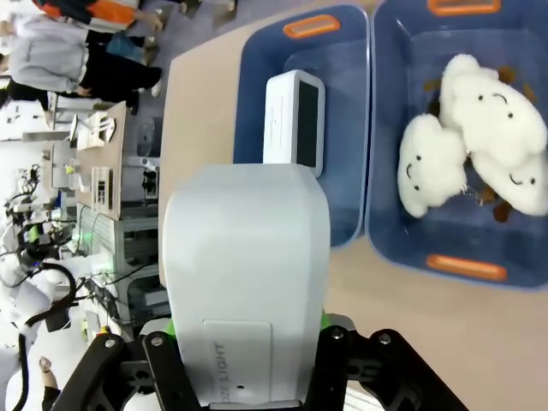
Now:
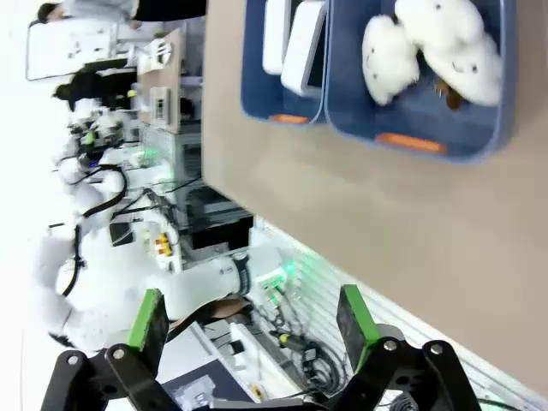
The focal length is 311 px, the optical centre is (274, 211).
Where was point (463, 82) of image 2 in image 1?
[520, 194]
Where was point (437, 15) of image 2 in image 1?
[509, 125]
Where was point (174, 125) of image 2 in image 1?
[115, 210]
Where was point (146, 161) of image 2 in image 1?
[82, 245]
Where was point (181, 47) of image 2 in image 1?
[124, 123]
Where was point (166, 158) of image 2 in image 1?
[105, 246]
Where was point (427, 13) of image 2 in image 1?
[497, 121]
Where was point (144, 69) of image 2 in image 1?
[84, 145]
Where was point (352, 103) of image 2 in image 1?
[384, 217]
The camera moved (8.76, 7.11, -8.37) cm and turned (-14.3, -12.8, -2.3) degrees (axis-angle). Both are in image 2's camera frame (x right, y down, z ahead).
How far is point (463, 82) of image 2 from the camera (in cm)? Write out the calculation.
In image 1: (520, 194)
Lens distortion: too large to triangulate
Depth by eye ≈ 23.9 cm
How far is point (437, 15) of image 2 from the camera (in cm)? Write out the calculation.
In image 1: (509, 125)
Lens distortion: too large to triangulate
Depth by eye ≈ 21.3 cm
